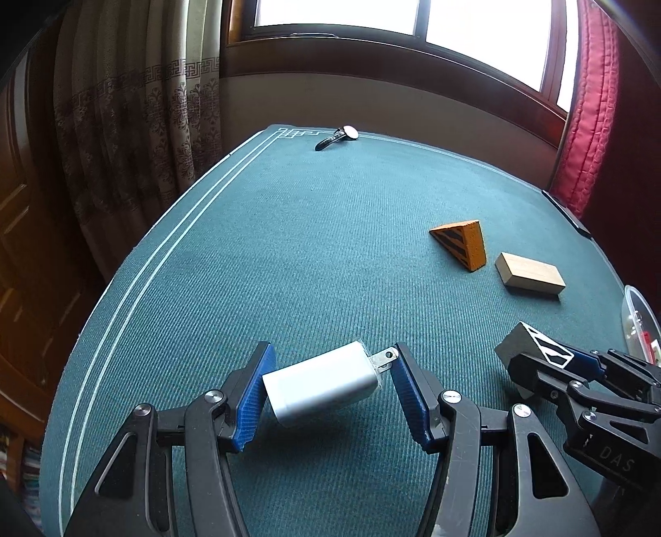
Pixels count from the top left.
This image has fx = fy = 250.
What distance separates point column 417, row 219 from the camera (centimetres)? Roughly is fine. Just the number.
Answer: 24
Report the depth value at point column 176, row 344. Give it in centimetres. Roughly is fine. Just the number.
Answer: 13
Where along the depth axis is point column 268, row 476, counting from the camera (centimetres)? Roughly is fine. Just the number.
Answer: 9
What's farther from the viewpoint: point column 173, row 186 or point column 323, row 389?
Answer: point column 173, row 186
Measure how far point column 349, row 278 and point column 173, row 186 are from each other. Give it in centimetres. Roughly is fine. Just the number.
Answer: 71
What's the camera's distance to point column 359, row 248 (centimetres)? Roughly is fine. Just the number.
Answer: 20
